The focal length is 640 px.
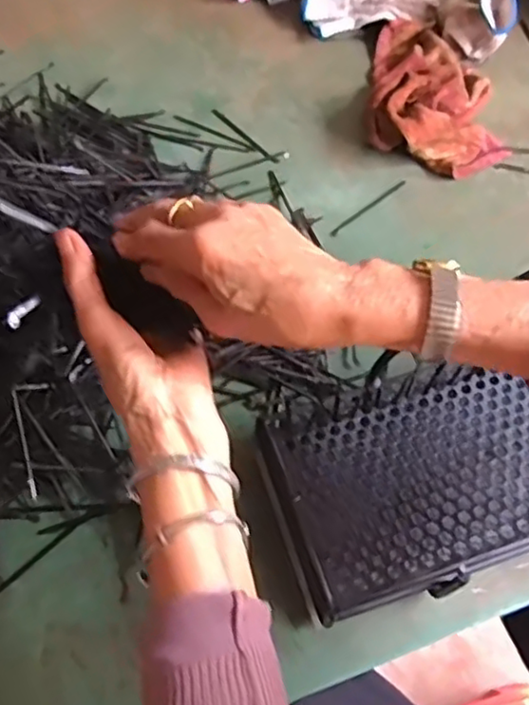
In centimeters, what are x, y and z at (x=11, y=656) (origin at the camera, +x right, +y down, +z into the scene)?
(-18.4, 22.1, 46.5)

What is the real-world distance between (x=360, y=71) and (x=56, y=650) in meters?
0.700

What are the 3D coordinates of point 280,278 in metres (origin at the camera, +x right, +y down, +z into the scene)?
(0.008, -0.038, 0.330)

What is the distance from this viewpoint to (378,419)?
473 millimetres

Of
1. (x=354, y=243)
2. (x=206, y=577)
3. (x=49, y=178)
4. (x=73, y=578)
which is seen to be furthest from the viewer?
(x=354, y=243)

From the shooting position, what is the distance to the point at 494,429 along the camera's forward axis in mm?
463

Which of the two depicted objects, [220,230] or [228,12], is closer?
[220,230]

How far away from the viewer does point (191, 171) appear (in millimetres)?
681

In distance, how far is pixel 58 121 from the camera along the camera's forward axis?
27.95 inches

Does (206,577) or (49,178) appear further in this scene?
(49,178)

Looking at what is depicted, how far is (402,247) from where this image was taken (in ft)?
2.152

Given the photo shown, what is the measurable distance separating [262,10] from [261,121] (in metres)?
0.202

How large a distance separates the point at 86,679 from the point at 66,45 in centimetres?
70.3

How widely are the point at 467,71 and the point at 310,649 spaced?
2.187 ft

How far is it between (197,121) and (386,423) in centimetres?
43.8

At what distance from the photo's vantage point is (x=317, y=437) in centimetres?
46.7

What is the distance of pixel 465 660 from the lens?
1.005 m

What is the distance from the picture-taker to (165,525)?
33.4 cm

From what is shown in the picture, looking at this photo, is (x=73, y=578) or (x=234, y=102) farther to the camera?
(x=234, y=102)

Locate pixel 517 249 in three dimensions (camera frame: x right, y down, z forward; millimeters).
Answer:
(267, -110, 674)

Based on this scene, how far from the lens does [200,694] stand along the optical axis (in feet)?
0.976

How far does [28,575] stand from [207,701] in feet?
0.809

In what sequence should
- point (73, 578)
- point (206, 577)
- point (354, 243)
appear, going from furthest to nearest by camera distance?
point (354, 243) > point (73, 578) > point (206, 577)
